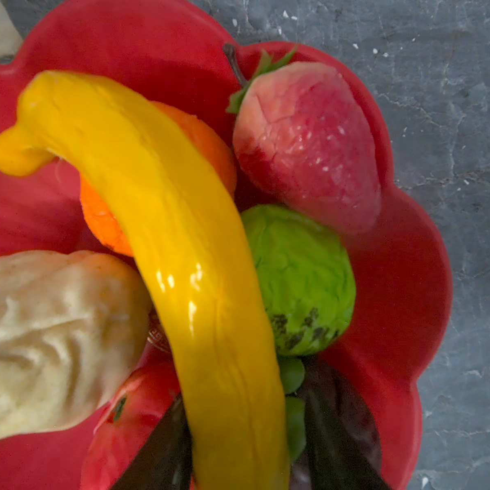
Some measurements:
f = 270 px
Prompt: Would a left-to-right scan of this photo reach the green knobbly fruit at x=301, y=280 before the beige walnut-like ball?
Response: no

Prompt: An arrow drawn on the photo from the beige walnut-like ball to the green knobbly fruit at x=301, y=280 points which way horizontally, right or left?
Response: right

Prompt: If a box is put right beside the strawberry at x=305, y=144 on its right-hand side in the picture, is it horizontally closer to the yellow banana than the strawberry at x=305, y=144 is?
Response: no

Prompt: Suppose a robot labels objects in order along a horizontal pass, and the yellow banana gets a later label than the strawberry at x=305, y=144. Did it start at the right or left?
Response: right

Prompt: Suppose a lens blur is added that grows stronger with distance from the camera. Which of the yellow banana or the green knobbly fruit at x=301, y=280 would be more blurred?
Response: the green knobbly fruit

